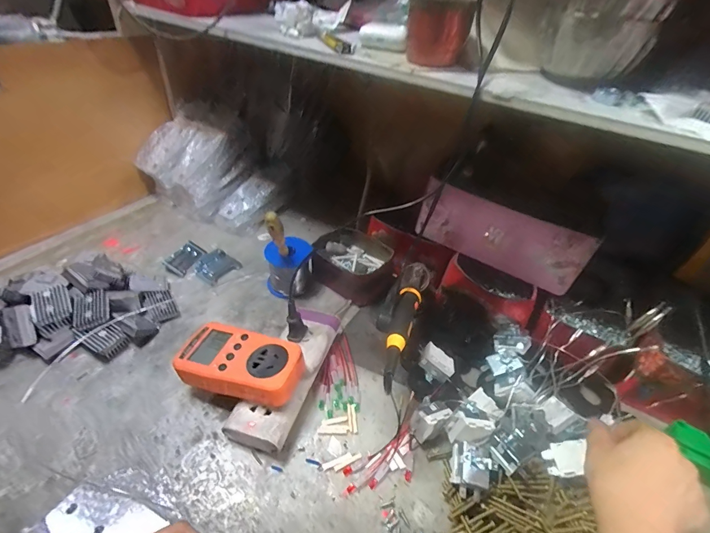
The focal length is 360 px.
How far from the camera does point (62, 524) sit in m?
0.29

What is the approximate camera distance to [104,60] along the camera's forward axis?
56.9cm

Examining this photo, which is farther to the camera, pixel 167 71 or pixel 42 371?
pixel 167 71

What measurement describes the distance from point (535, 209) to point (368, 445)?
438 mm

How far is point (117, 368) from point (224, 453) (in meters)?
0.17

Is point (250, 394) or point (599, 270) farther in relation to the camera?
point (599, 270)

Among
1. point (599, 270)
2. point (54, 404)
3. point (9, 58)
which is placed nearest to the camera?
point (54, 404)

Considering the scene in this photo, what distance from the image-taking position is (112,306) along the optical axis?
45.0 cm

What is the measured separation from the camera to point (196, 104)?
660 millimetres

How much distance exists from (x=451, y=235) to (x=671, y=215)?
294 millimetres

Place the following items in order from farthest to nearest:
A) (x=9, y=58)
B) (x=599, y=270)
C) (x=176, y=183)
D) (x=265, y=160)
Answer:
1. (x=265, y=160)
2. (x=176, y=183)
3. (x=599, y=270)
4. (x=9, y=58)

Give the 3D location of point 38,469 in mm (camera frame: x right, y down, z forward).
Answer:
(-285, 183, 325)

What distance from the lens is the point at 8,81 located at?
41.9 centimetres

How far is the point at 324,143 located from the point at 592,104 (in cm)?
48.8

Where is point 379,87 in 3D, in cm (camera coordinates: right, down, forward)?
(4.6, -33.6, 67.8)

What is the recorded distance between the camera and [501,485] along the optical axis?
1.127ft

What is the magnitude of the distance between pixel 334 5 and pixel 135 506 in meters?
0.64

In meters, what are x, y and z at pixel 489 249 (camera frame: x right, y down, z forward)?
(0.173, -0.021, 0.464)

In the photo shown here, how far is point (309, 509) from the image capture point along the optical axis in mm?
327

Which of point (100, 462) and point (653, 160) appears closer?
point (100, 462)

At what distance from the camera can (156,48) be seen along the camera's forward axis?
0.58m

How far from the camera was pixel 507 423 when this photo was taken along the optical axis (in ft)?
1.22

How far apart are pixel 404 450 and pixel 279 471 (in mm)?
126
